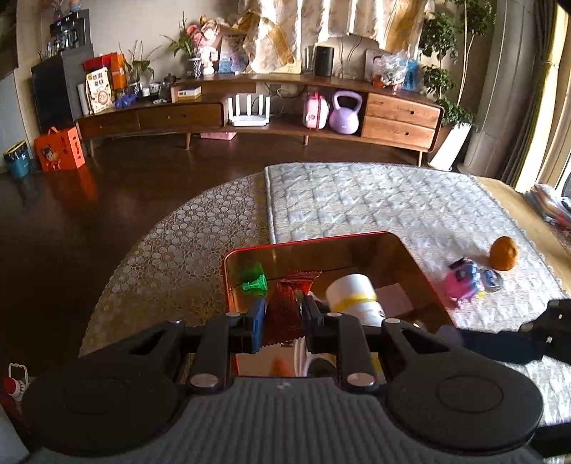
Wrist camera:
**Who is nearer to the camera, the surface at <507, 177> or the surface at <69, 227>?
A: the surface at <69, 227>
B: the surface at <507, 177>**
A

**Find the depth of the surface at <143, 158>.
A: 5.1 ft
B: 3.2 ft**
A

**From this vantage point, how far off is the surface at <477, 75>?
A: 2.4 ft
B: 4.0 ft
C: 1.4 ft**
B

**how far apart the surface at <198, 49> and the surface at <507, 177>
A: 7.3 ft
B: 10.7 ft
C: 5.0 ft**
A

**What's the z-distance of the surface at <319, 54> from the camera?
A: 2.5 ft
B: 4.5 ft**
B

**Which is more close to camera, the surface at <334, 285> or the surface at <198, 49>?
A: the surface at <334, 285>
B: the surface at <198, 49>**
A

